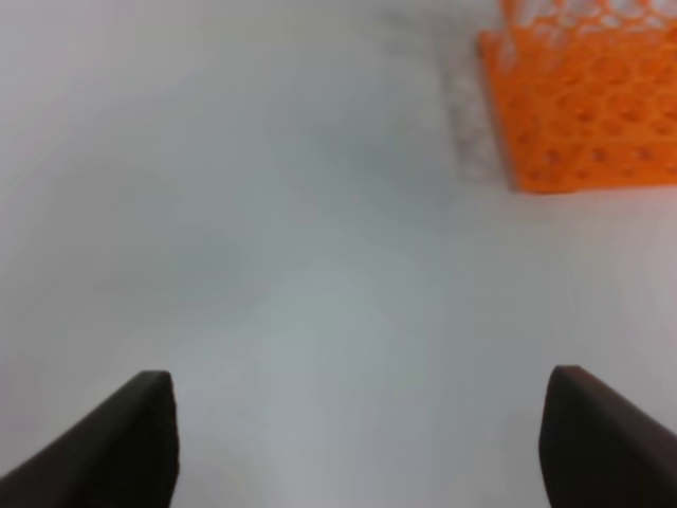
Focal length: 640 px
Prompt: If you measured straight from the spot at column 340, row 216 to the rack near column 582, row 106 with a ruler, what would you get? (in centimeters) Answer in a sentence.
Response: It comes to 17.5 centimetres.

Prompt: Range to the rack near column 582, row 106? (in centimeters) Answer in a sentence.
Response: The rack near column 582, row 106 sits about 42.5 centimetres away.

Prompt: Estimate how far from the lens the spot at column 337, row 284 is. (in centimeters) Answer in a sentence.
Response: It's roughly 40.6 centimetres from the lens.

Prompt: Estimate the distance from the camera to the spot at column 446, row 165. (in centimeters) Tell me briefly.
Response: 46.9 centimetres, roughly.

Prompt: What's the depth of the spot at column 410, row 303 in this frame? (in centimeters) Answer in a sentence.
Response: The depth is 40.4 centimetres.

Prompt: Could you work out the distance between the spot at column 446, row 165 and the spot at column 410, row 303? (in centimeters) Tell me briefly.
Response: Close to 12.0 centimetres.

